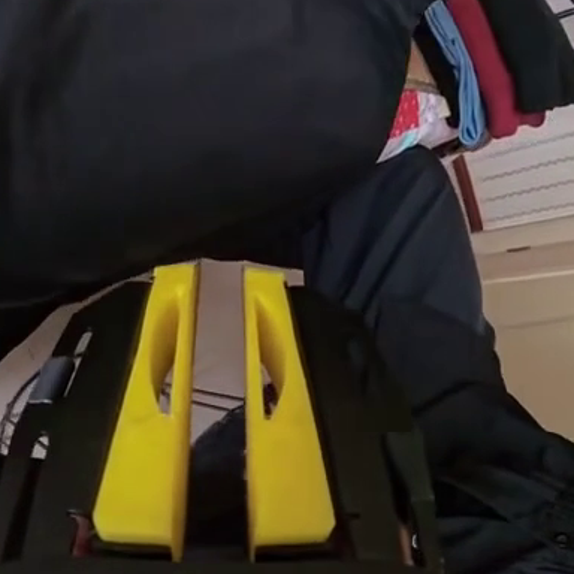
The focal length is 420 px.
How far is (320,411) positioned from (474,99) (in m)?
0.719

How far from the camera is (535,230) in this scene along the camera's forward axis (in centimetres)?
228.7

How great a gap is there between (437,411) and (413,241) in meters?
0.204

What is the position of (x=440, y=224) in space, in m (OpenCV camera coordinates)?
(0.198, -0.078, 0.527)

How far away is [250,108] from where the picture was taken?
0.912 feet

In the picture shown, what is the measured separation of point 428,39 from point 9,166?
67.1 centimetres

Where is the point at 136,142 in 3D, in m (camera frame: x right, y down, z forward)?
(-0.082, -0.080, 0.215)

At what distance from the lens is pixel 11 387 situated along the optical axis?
69.4 cm

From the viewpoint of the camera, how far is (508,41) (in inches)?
21.90

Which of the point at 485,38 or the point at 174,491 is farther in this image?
the point at 485,38

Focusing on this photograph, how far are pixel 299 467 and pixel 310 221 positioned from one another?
55.4cm

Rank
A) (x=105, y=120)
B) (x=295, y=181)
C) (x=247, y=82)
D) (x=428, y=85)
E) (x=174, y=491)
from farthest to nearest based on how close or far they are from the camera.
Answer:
(x=428, y=85) > (x=295, y=181) > (x=247, y=82) > (x=105, y=120) > (x=174, y=491)

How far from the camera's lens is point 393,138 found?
527mm

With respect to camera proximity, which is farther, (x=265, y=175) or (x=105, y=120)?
(x=265, y=175)

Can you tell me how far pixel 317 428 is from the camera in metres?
0.080

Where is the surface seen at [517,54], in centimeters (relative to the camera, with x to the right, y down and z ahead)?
(37.6, -35.8, 56.1)

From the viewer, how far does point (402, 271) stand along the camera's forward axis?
1.619 ft

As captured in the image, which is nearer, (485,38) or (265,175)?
(265,175)

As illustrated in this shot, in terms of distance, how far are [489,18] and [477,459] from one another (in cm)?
62.4

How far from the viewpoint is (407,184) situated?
0.546 metres

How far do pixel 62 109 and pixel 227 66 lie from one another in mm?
121

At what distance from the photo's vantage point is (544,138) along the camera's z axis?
80.84 inches

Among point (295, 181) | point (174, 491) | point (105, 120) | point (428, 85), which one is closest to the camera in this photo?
point (174, 491)
